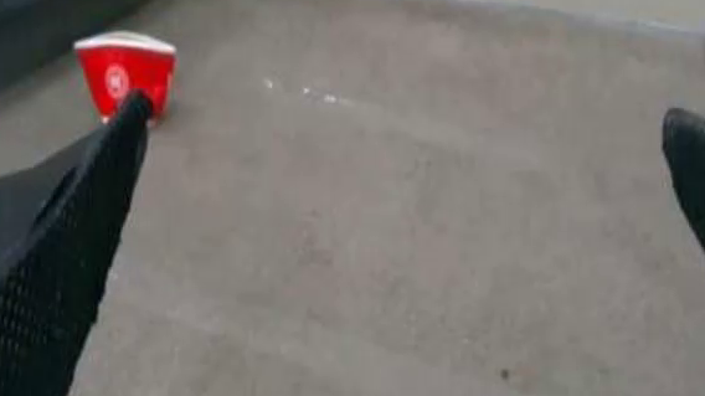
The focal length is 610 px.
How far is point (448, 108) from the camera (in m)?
0.970
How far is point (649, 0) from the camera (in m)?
1.195
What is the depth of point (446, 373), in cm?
59.4
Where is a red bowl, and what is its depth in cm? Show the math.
Location: (124, 71)
Opposite edges: (84, 74), (173, 76)
Span in pixels = √((173 - 84)² + (76 - 74)²) = 89 px
Physical span ≈ 13.3 cm
Distance from the camera = focal length × physical span / span in pixels = 610 × 13.3 / 89 = 91.2 cm
